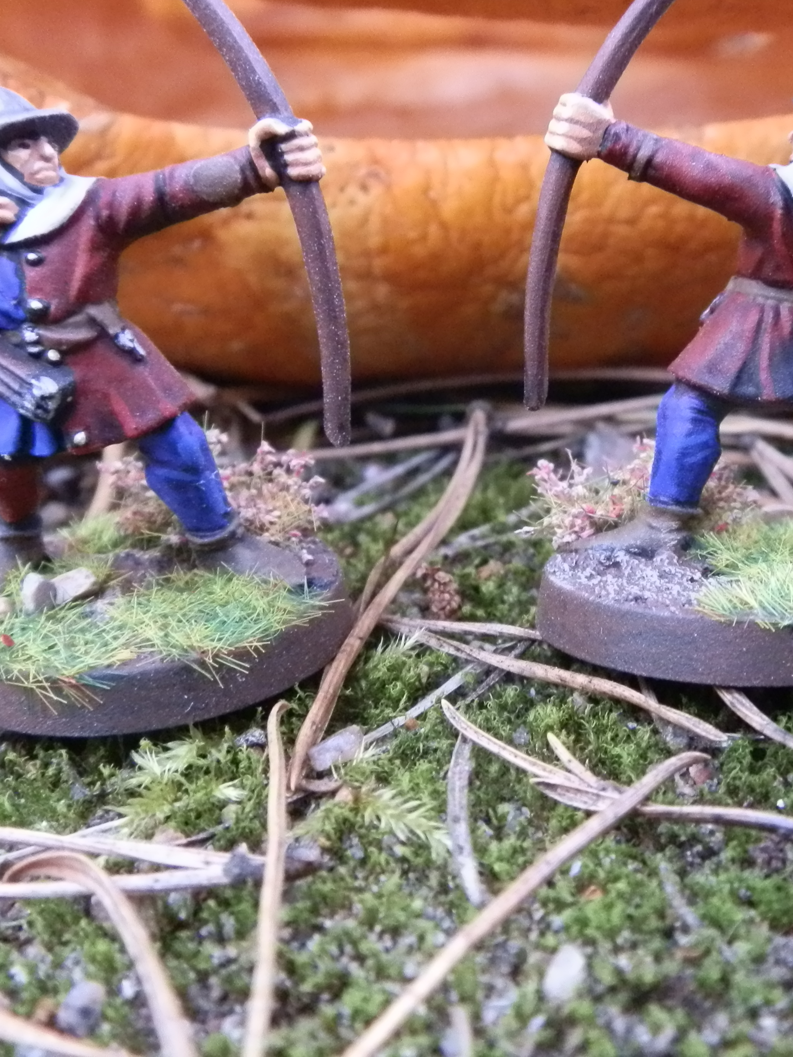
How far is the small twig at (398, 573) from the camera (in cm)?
9.4
